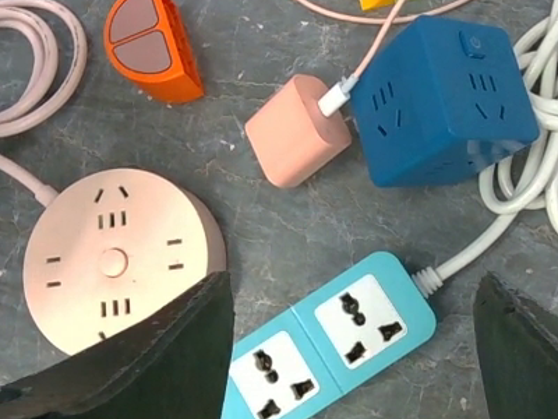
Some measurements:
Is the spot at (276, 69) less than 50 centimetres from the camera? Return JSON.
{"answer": true}
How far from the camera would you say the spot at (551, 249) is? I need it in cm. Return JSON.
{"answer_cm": 29.5}
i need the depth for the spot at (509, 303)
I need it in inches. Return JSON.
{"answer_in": 4.4}
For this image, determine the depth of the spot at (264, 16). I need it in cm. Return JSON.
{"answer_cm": 36.2}
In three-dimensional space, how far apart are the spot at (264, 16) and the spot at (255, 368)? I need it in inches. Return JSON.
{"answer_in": 8.0}
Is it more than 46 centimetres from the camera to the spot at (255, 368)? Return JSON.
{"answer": false}
